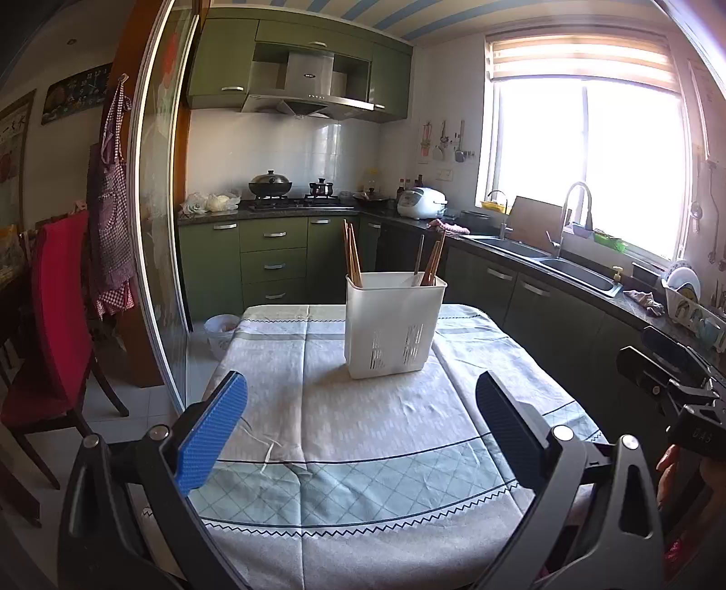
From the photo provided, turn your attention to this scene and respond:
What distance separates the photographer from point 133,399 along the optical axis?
1041mm

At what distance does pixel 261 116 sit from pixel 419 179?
4.486 ft

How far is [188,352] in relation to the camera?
146.8 cm

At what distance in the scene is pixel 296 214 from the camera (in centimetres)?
175.2

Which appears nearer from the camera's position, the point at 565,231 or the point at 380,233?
the point at 565,231

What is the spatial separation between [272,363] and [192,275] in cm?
146.2

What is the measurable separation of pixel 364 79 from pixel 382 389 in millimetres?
2317

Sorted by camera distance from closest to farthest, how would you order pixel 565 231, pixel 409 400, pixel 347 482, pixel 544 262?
pixel 347 482 < pixel 409 400 < pixel 544 262 < pixel 565 231

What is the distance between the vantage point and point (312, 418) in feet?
1.13

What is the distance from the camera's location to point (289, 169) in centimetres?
208.6

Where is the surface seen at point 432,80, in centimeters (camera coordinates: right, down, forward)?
(58.9, -179.4, 173.6)

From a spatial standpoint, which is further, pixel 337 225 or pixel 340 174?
pixel 340 174

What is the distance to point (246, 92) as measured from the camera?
1356 millimetres

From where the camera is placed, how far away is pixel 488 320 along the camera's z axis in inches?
25.59

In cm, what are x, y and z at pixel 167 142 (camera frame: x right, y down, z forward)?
(-102.6, -82.2, 104.8)

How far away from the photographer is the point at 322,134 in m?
2.10

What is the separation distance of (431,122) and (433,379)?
2.14 m
